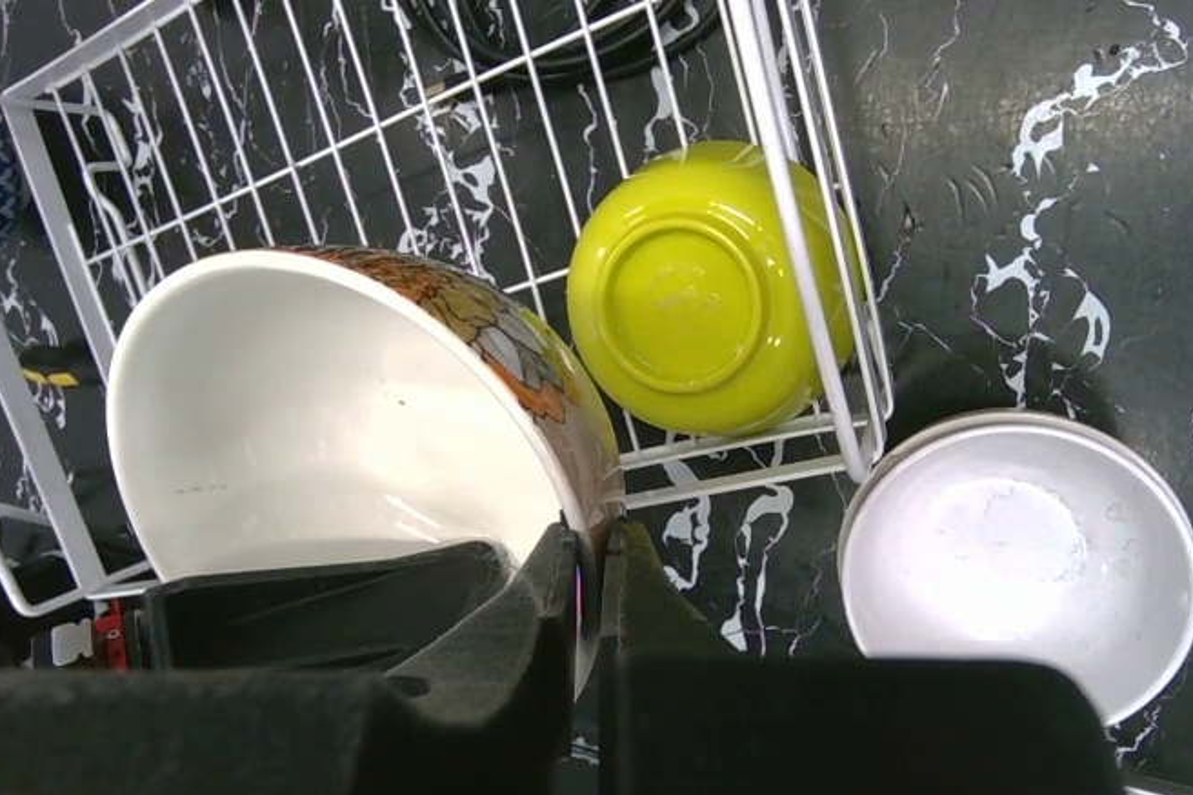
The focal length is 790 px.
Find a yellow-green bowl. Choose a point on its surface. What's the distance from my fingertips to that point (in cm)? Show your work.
Where the fingertips would meet: at (594, 538), depth: about 14.9 cm
Yellow-green bowl: at (684, 299), depth: about 26.4 cm
Ahead = object depth - fingertip depth = 26.4 - 14.9 = 11.5 cm
Right of the fingertips: about 2.4 cm
Down from the fingertips: about -6.6 cm
Distance = sqrt(ahead^2 + right^2 + down^2) = sqrt(11.5^2 + 2.4^2 + (-6.6)^2) = 13.5 cm
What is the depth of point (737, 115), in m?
0.331
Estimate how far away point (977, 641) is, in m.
0.306
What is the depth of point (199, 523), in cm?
17.7
